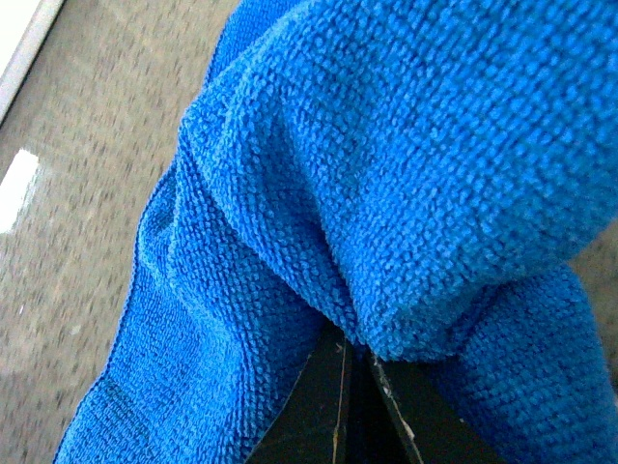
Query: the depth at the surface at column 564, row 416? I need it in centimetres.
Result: Estimated at 7.1 centimetres.
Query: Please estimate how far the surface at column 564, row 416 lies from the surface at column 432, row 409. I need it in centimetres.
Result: It comes to 2.8 centimetres.
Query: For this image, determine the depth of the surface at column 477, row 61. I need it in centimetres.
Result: The depth is 5.8 centimetres.
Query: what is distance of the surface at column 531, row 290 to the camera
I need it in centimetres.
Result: The depth is 7.7 centimetres.
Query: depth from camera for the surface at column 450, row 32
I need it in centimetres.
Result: 5.8 centimetres from the camera.
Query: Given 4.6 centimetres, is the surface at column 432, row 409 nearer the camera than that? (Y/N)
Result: N
